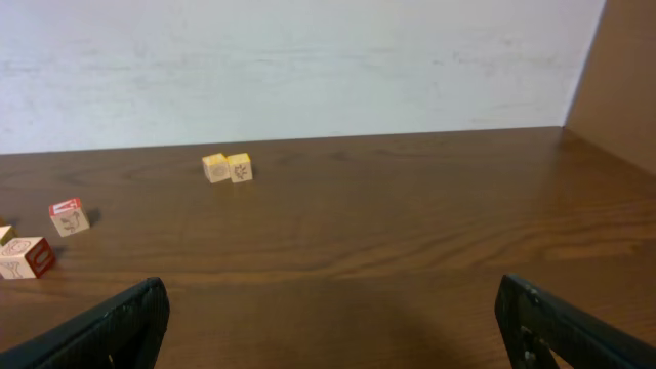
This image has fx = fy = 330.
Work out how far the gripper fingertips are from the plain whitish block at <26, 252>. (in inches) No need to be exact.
14

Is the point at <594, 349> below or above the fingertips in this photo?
below

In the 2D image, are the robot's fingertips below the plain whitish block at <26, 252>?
yes

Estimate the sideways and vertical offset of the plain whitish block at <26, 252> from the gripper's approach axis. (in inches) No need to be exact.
11 to the left; 5 down

